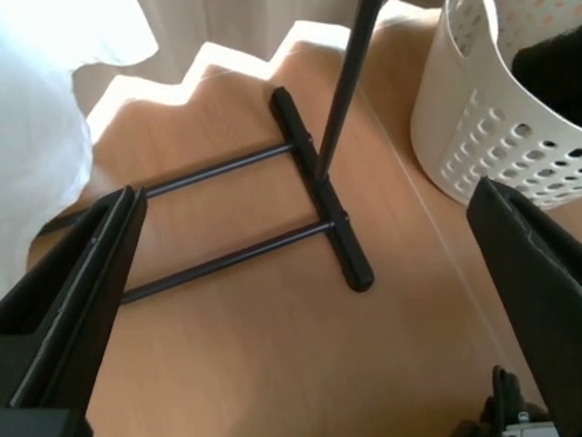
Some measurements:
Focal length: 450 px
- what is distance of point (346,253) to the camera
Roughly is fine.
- approximately 759mm
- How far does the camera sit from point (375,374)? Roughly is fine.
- approximately 716mm
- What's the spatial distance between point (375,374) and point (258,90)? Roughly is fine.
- approximately 569mm
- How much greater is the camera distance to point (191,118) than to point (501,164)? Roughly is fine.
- approximately 227mm
